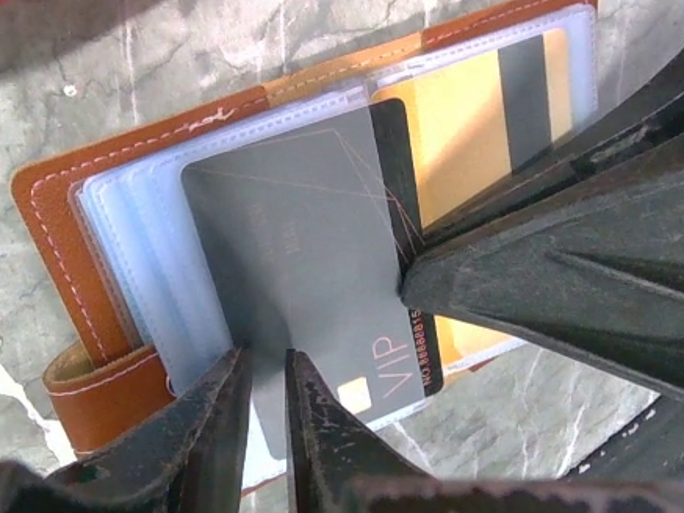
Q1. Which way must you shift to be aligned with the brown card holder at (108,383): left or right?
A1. Pretty sure it's left.

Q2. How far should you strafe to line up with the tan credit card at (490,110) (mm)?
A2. My estimate is 49 mm right.

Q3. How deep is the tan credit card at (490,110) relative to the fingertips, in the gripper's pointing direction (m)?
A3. 0.053 m more.

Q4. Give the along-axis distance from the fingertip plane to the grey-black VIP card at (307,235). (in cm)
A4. Approximately 2.0 cm.

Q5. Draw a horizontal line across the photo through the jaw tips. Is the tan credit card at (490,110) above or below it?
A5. The tan credit card at (490,110) appears above the jaw tips in the photo.

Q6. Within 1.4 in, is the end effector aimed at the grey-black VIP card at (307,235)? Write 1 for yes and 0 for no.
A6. 1

